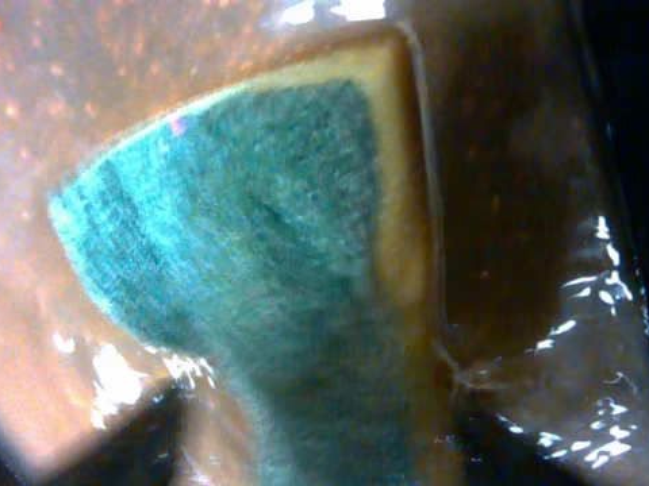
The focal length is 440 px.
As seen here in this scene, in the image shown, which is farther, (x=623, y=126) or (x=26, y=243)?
(x=26, y=243)

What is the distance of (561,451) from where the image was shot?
94 millimetres

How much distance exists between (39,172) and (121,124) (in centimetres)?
2.4

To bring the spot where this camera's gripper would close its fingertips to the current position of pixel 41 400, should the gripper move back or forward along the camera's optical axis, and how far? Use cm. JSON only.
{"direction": "forward", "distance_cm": 2.7}

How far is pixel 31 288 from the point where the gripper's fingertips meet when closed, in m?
0.074

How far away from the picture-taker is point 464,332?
86mm

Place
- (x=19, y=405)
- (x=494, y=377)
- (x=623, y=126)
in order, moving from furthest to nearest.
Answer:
(x=19, y=405), (x=494, y=377), (x=623, y=126)

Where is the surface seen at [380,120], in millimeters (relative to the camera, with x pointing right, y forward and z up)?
(9, 72, 20)

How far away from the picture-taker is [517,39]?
6.6 centimetres

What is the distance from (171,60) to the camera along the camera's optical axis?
7.7 cm

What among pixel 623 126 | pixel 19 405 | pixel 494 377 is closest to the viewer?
pixel 623 126

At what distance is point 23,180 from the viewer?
0.093 metres

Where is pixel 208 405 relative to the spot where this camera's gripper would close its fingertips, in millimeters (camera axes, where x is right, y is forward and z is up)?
(-25, 10, -5)

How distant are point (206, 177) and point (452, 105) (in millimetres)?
43

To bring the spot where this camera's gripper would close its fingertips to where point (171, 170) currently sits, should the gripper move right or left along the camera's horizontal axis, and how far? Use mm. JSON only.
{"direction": "left", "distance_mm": 25}

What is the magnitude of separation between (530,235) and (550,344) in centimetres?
2.3

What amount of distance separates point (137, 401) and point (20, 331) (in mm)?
36

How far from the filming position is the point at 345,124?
72 millimetres

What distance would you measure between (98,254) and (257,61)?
2.09 inches

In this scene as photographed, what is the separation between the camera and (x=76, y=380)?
0.380 ft

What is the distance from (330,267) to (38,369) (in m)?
0.092

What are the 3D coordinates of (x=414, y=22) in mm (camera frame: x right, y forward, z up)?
(14, 67, 34)

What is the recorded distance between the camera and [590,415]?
89mm

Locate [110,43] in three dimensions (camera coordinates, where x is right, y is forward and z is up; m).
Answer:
(-0.039, 0.078, 0.036)

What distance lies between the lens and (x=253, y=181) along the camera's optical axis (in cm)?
7.6

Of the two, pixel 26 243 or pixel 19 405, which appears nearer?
pixel 26 243

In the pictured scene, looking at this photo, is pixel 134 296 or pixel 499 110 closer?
pixel 499 110
